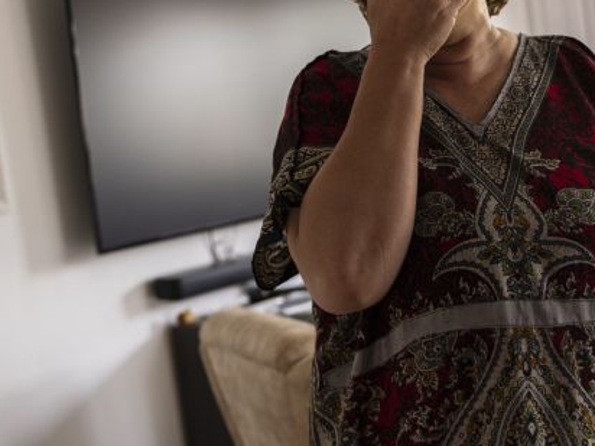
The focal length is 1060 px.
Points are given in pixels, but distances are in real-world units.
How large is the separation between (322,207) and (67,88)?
1901mm

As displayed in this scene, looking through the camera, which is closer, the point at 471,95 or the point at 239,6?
the point at 471,95

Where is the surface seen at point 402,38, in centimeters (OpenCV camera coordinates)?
(9, -15, 87)

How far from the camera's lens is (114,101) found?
2.61 m

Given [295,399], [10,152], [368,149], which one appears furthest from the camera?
[10,152]

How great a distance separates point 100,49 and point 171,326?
753mm

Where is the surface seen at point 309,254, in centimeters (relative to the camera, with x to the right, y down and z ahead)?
(1, 3, 85)

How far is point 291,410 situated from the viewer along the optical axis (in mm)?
1813

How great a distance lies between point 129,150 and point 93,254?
28cm

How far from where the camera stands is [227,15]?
2.89 m

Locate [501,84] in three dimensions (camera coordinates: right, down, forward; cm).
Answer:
(19, -13, 99)

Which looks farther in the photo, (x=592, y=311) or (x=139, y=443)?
(x=139, y=443)

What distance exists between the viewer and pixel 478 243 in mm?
888

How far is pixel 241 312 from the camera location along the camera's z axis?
83.2 inches

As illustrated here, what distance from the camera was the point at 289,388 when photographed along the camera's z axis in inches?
71.0

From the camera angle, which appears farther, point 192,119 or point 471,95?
point 192,119

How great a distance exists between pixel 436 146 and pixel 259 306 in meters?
2.07

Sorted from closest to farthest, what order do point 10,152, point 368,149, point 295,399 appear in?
1. point 368,149
2. point 295,399
3. point 10,152

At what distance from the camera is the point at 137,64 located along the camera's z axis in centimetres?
266

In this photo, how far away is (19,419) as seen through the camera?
2462 millimetres

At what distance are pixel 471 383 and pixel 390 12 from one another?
0.32 meters

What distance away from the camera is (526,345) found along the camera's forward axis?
88cm

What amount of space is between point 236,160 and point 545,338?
6.72ft
